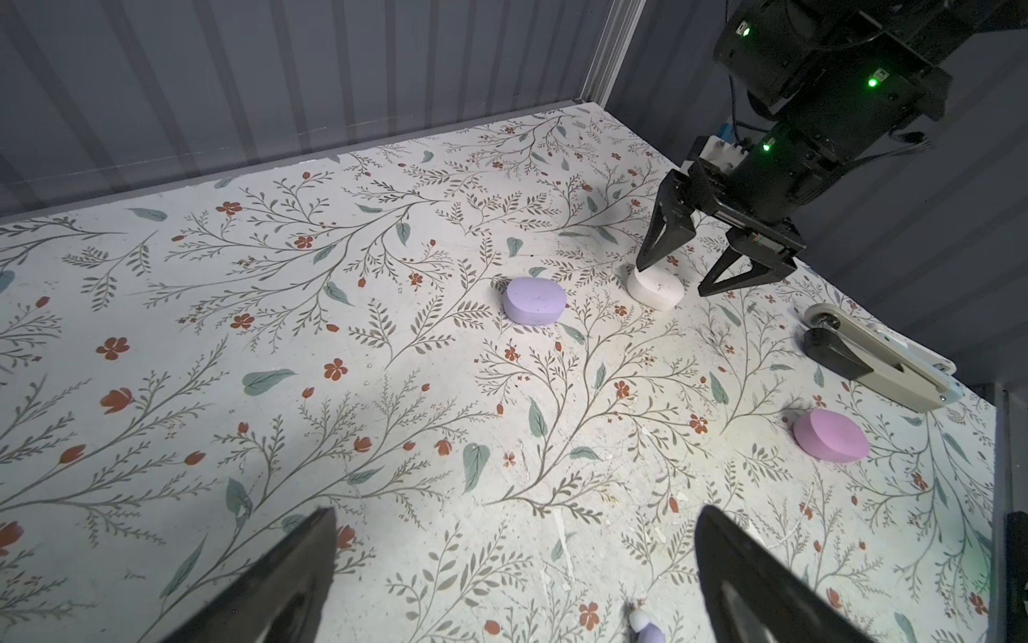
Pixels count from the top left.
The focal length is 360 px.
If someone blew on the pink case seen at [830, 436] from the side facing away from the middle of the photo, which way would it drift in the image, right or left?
left
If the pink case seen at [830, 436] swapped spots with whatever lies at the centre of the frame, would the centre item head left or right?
right
